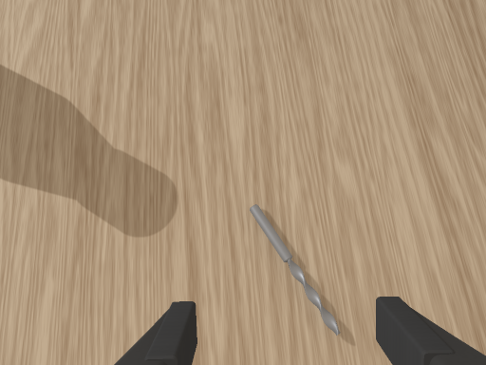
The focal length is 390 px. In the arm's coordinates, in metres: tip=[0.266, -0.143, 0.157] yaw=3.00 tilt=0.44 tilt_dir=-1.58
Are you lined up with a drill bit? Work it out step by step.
Drill bit: at (293, 266)
Spot straight below the gripper: (283, 320)
Error right in the picture: about 0.006 m
Error up in the picture: about 0.024 m
Picture right, in the arm's axes = (cos(yaw), sin(yaw)) = (cos(3.00), sin(3.00)) = (-0.990, 0.141)
Picture up, in the arm's axes = (-sin(yaw), cos(yaw)) = (-0.141, -0.990)
Move = error right * picture right + error up * picture up = 0.006 * (-0.990, 0.141) + 0.024 * (-0.141, -0.990) = (-0.009, -0.023) m
Target = tip + move = (0.266, -0.143) + (-0.009, -0.023) = (0.257, -0.166) m
Length of the move = sqrt((-0.009)^2 + (-0.023)^2) = 0.025 m
Lined up (within 0.02 m)? 0.025 >= 0.02, so no
